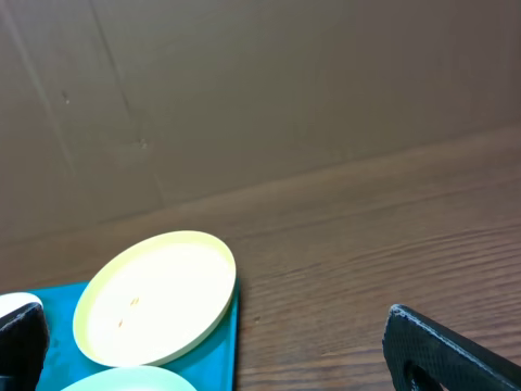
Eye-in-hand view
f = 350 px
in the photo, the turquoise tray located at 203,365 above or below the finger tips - Below.
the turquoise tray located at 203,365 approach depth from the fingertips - 148 millimeters.
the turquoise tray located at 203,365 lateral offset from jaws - 10 millimeters to the left.
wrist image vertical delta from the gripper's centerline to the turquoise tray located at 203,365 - 196 millimeters down.
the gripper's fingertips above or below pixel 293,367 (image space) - Above.
